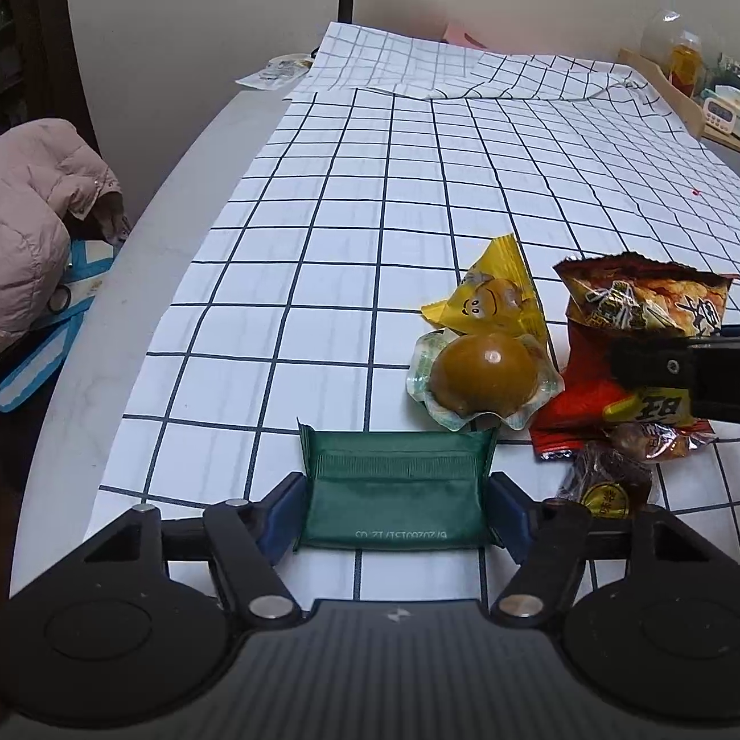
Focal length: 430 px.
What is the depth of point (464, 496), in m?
0.146
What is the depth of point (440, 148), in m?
0.363
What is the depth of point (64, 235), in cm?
51.6
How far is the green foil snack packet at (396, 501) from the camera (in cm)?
15.8
